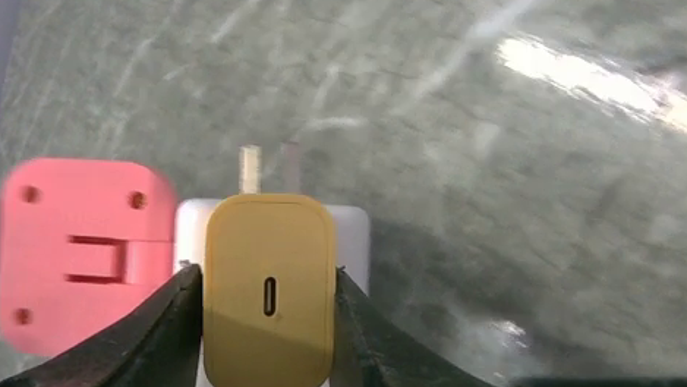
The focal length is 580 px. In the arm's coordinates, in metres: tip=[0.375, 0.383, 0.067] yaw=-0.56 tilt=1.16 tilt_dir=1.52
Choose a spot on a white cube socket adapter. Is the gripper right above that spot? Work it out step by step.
White cube socket adapter: at (353, 226)
Spot straight below the gripper: (411, 271)
Gap right in the picture ≈ 0.003 m
Gap up in the picture ≈ 0.015 m
Picture right, in the arm's axes = (cos(yaw), sin(yaw)) = (cos(-0.56), sin(-0.56)) = (0.847, -0.531)
Picture up, in the arm's axes = (-sin(yaw), cos(yaw)) = (0.531, 0.847)
Move = gap right × picture right + gap up × picture up = 0.003 × (0.847, -0.531) + 0.015 × (0.531, 0.847) = (0.011, 0.011) m
New position = tip + move = (0.375, 0.383) + (0.011, 0.011) = (0.386, 0.394) m
Length of the move = √(0.011² + 0.011²) = 0.016 m
Lined up (within 0.02 m)? 0.016 < 0.02, so yes
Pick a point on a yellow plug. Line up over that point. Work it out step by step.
Yellow plug: at (268, 299)
Spot straight below the gripper: (411, 271)
Gap right in the picture ≈ 0.021 m, ignoring height (the point only appears left of the landing spot because of the viewpoint)
Gap up in the picture ≈ -0.002 m
Picture right, in the arm's axes = (cos(yaw), sin(yaw)) = (cos(-0.56), sin(-0.56)) = (0.847, -0.531)
Picture up, in the arm's axes = (-sin(yaw), cos(yaw)) = (0.531, 0.847)
Move = gap right × picture right + gap up × picture up = 0.021 × (0.847, -0.531) + (-0.002) × (0.531, 0.847) = (0.017, -0.013) m
New position = tip + move = (0.375, 0.383) + (0.017, -0.013) = (0.392, 0.370) m
Length of the move = √(0.017² + (-0.013)²) = 0.021 m
Lined up before moving (within 0.02 m)? 0.021 ≥ 0.02, so no
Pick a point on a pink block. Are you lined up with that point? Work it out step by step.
Pink block: at (84, 227)
Spot straight below the gripper: (411, 271)
Gap right in the picture ≈ -0.072 m
Gap up in the picture ≈ 0.014 m
Picture right, in the arm's axes = (cos(yaw), sin(yaw)) = (cos(-0.56), sin(-0.56)) = (0.847, -0.531)
Picture up, in the arm's axes = (-sin(yaw), cos(yaw)) = (0.531, 0.847)
Move = gap right × picture right + gap up × picture up = -0.072 × (0.847, -0.531) + 0.014 × (0.531, 0.847) = (-0.054, 0.050) m
New position = tip + move = (0.375, 0.383) + (-0.054, 0.050) = (0.321, 0.433) m
Length of the move = √((-0.054)² + 0.050²) = 0.074 m
Lined up (within 0.02 m)? 0.074 ≥ 0.02, so no
